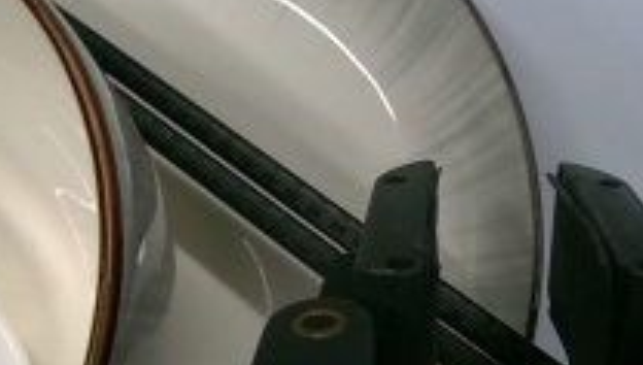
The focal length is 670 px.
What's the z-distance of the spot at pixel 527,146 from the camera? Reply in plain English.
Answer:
The spot at pixel 527,146 sits about 0.123 metres away.
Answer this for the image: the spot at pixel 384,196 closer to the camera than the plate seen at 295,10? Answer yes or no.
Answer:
Yes.
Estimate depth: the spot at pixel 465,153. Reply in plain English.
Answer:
Roughly 0.133 metres.
